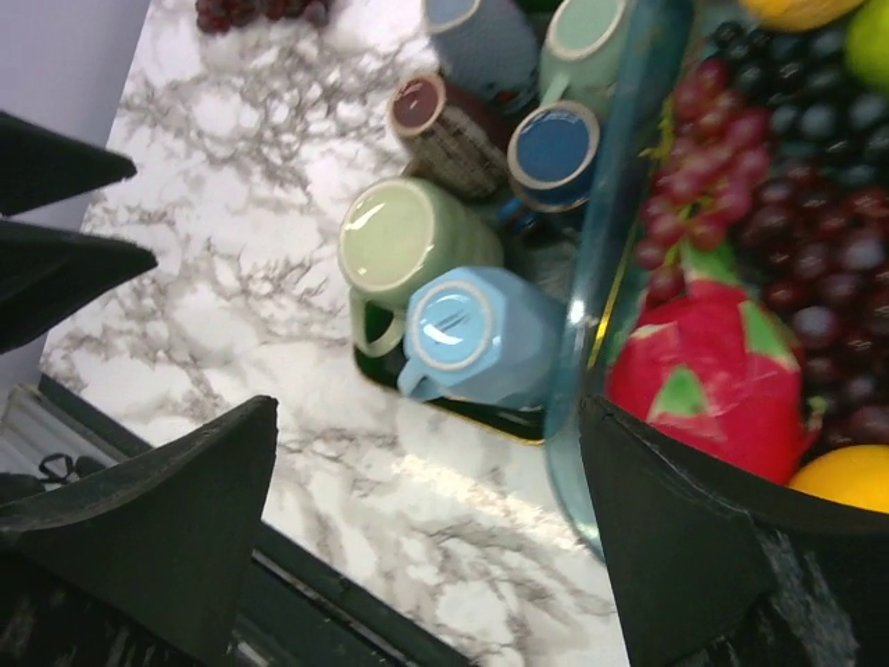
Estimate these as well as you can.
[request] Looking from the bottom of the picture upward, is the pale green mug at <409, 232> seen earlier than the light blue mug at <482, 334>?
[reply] no
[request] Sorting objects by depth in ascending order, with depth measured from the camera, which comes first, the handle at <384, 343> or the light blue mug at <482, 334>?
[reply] the light blue mug
